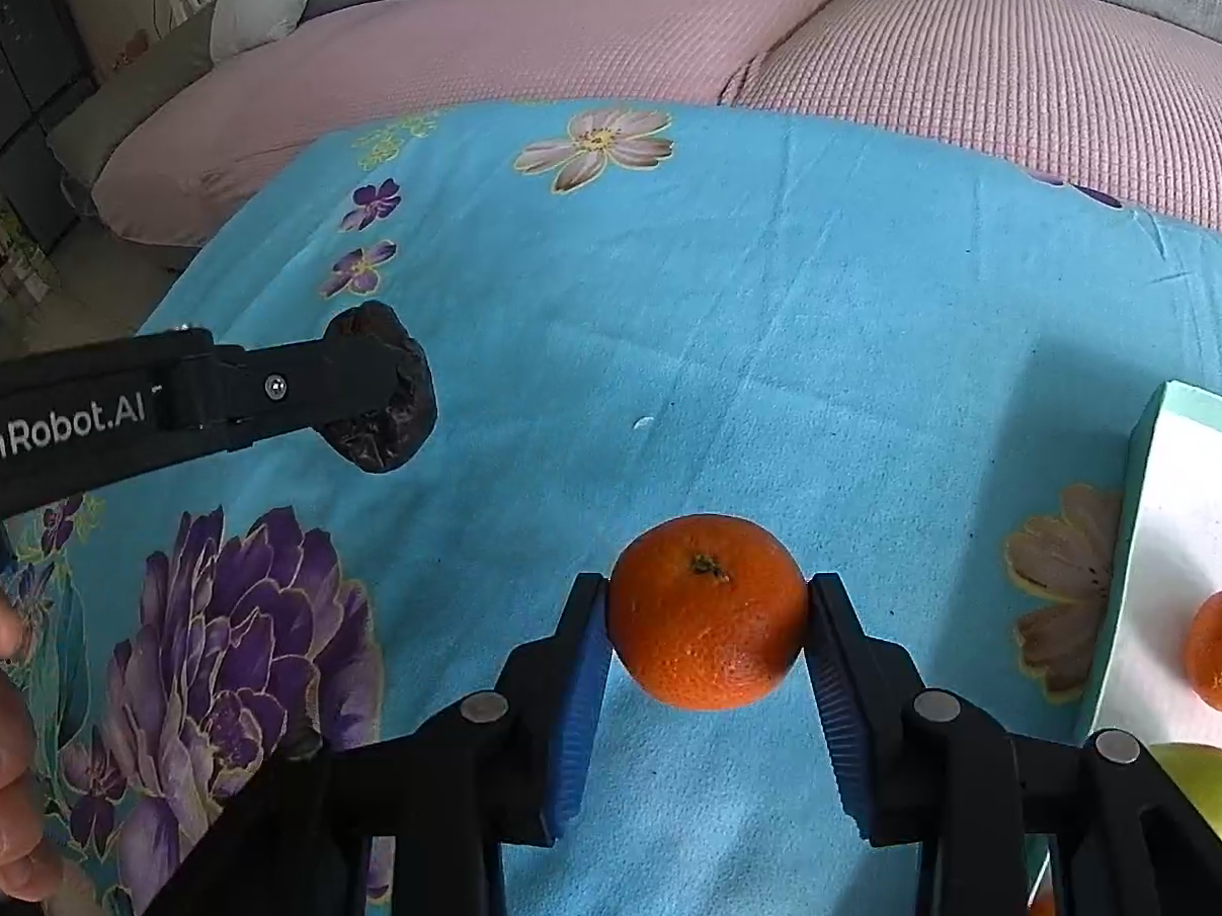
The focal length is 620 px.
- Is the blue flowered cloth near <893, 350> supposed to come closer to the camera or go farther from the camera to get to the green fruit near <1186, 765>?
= closer
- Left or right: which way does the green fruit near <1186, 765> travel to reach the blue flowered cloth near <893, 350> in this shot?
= left
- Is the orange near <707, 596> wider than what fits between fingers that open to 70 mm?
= no
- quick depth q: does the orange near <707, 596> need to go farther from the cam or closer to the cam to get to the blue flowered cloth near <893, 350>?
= farther
